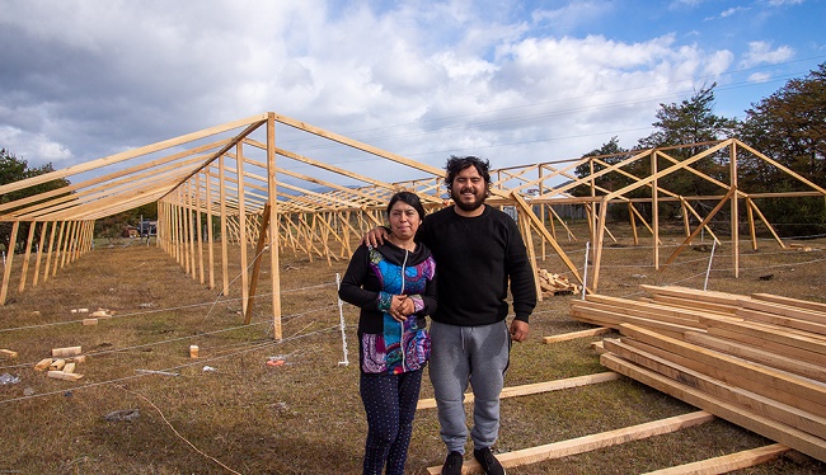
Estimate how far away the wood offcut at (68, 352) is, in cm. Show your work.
Edge pixels: (50, 354), (81, 350)
True span ≈ 39.8 cm
Apparent span = sqrt((81 - 50)^2 + (354 - 350)^2) = 31 px
Focal length ≈ 520 px
Distance = focal length * true span / apparent span = 520 * 39.8 / 31 = 667.6 cm
